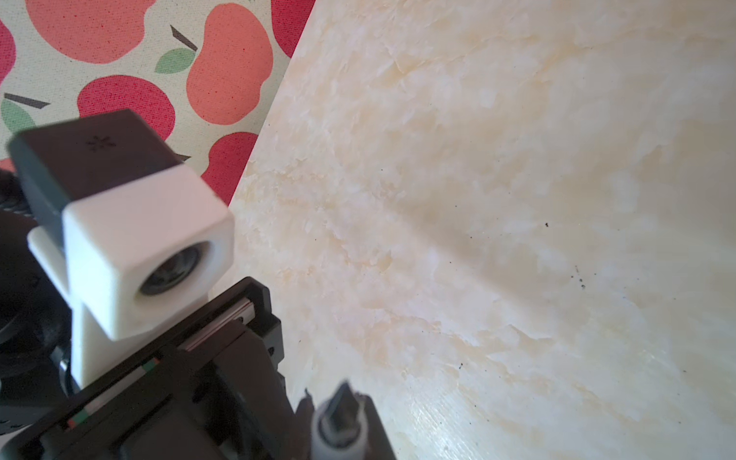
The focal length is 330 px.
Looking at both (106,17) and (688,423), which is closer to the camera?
(688,423)

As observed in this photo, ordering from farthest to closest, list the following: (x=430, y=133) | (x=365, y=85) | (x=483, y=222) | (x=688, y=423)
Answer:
1. (x=365, y=85)
2. (x=430, y=133)
3. (x=483, y=222)
4. (x=688, y=423)

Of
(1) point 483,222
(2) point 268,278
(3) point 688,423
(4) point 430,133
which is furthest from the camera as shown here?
(2) point 268,278

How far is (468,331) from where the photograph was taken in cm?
27.0

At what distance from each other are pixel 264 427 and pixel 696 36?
1.026ft

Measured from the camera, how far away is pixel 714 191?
20.2cm

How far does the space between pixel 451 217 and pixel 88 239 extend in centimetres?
27.1

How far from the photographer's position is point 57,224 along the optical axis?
66 mm

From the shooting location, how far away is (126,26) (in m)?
0.439

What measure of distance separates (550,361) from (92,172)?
263 millimetres

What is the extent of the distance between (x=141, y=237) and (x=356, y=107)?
378mm

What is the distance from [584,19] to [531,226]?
0.500 feet

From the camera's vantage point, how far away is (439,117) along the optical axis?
1.078ft

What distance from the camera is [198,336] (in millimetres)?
130

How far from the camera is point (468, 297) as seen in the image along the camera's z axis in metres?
0.275

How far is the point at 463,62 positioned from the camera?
32.5 centimetres

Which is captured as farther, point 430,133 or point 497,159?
point 430,133

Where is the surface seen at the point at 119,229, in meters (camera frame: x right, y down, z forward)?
(-0.052, 0.000, 0.063)

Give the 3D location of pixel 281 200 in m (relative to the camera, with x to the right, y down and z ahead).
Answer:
(-0.131, -0.042, 0.478)

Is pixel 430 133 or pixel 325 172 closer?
pixel 430 133

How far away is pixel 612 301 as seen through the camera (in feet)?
0.718

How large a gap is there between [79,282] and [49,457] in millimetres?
64

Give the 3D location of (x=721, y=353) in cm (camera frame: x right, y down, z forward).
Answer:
(17.9, 5.9, 18.8)
